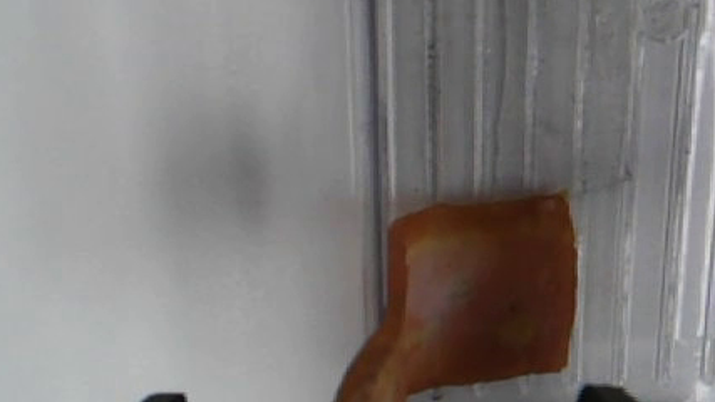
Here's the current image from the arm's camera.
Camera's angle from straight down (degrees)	14
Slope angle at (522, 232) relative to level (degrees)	13
